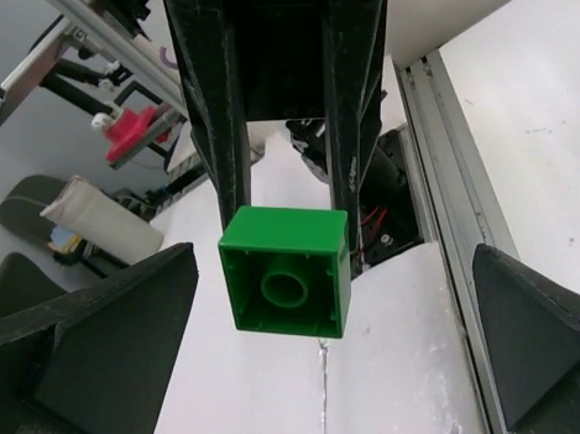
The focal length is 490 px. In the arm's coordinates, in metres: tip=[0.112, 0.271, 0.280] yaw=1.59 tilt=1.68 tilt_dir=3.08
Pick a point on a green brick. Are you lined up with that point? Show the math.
Green brick: at (285, 257)
Spot straight below the gripper: (333, 255)
Gap right in the picture: about 0.002 m
Gap up in the picture: about -0.016 m
Picture right, in the arm's axes = (cos(yaw), sin(yaw)) = (cos(1.59), sin(1.59)) = (-0.019, 1.000)
Picture up, in the arm's axes = (-sin(yaw), cos(yaw)) = (-1.000, -0.019)
Move = gap right * picture right + gap up * picture up = 0.002 * (-0.019, 1.000) + (-0.016) * (-1.000, -0.019) = (0.016, 0.002) m
Goal = tip + move = (0.112, 0.271) + (0.016, 0.002) = (0.128, 0.273) m
Distance to move = sqrt(0.016^2 + 0.002^2) = 0.016 m
Lined up (within 0.02 m)? 0.016 < 0.02, so yes
